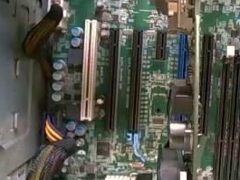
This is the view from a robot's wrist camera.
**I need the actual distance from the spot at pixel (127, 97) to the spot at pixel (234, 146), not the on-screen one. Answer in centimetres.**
10.6 centimetres.

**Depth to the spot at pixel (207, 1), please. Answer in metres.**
0.310 metres.

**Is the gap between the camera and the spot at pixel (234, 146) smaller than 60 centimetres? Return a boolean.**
True

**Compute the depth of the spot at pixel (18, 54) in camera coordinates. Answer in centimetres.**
27.2 centimetres.

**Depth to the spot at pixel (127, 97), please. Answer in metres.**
0.319 metres.

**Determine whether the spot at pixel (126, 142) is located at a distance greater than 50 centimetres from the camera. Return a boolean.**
False

